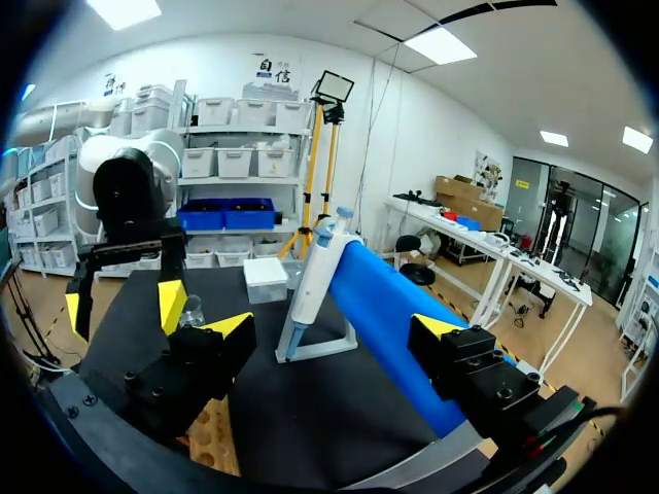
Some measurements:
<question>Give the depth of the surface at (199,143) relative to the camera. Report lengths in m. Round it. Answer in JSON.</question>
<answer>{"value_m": 1.7}</answer>
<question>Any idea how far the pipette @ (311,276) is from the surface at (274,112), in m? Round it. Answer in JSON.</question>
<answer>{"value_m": 1.8}</answer>
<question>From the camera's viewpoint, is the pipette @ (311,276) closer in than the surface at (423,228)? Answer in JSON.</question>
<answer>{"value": true}</answer>
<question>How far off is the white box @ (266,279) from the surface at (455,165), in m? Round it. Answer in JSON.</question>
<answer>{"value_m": 3.7}</answer>
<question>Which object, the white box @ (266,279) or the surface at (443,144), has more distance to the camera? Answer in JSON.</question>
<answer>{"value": "surface at (443,144)"}</answer>
